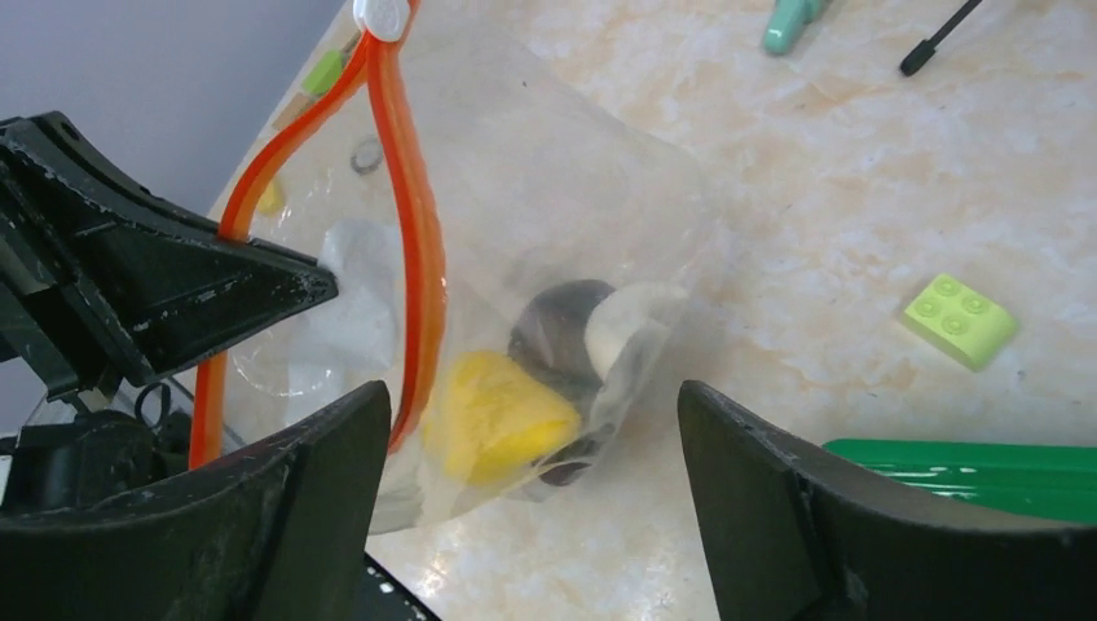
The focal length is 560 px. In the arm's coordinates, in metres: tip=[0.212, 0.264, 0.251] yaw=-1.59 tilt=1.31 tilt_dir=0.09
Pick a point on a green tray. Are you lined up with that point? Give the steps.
Green tray: at (1049, 492)
Going straight down, the gripper lands at: (681, 490)
Gap right in the image: about 0.185 m
Gap up in the image: about -0.009 m
Image right, in the arm's axes = (cos(yaw), sin(yaw)) = (cos(-1.59), sin(-1.59)) = (-0.019, -1.000)
Image up, in the arm's axes = (-sin(yaw), cos(yaw)) = (1.000, -0.019)
Move = gap right * image right + gap up * image up = 0.185 * (-0.019, -1.000) + (-0.009) * (1.000, -0.019) = (-0.013, -0.185) m
Goal = tip + move = (0.212, 0.264) + (-0.013, -0.185) = (0.199, 0.079) m
Length of the move = sqrt((-0.013)^2 + (-0.185)^2) = 0.185 m
Lined up (within 0.02 m)? 0.185 >= 0.02, so no
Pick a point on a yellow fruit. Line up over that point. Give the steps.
Yellow fruit: at (501, 421)
Going straight down, the gripper lands at: (681, 490)
Gap right in the image: about -0.075 m
Gap up in the image: about 0.027 m
Image right, in the arm's axes = (cos(yaw), sin(yaw)) = (cos(-1.59), sin(-1.59)) = (-0.019, -1.000)
Image up, in the arm's axes = (-sin(yaw), cos(yaw)) = (1.000, -0.019)
Move = gap right * image right + gap up * image up = -0.075 * (-0.019, -1.000) + 0.027 * (1.000, -0.019) = (0.028, 0.074) m
Goal = tip + move = (0.212, 0.264) + (0.028, 0.074) = (0.240, 0.338) m
Length of the move = sqrt(0.028^2 + 0.074^2) = 0.079 m
Lined up before the move (within 0.02 m)? 0.079 >= 0.02, so no
